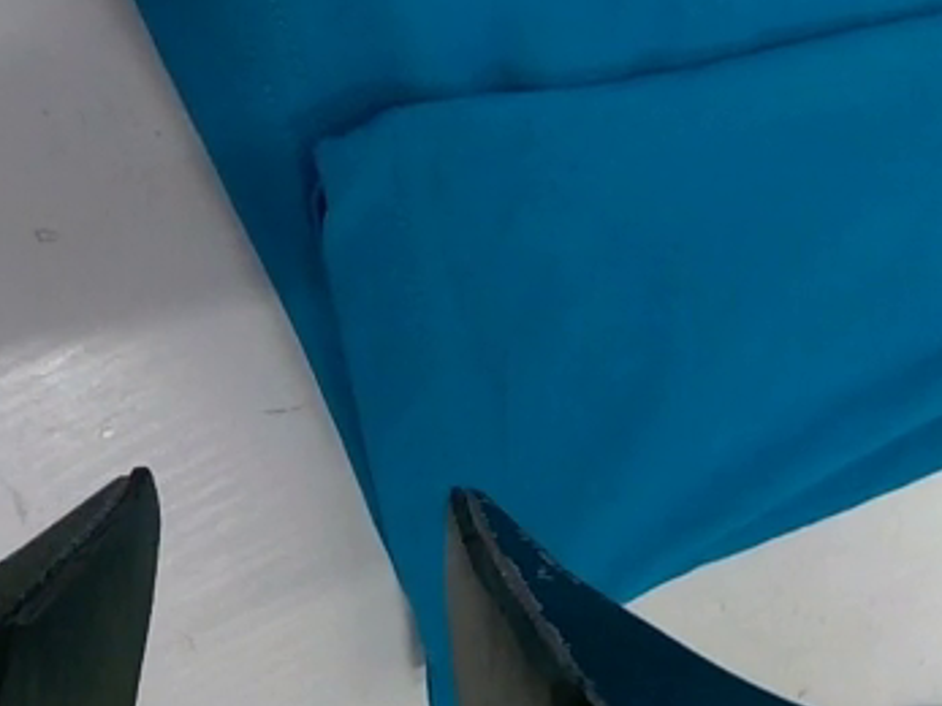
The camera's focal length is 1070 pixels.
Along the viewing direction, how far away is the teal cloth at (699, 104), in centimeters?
20.7 cm from the camera.
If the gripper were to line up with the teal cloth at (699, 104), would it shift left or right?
Right for the teal cloth at (699, 104).
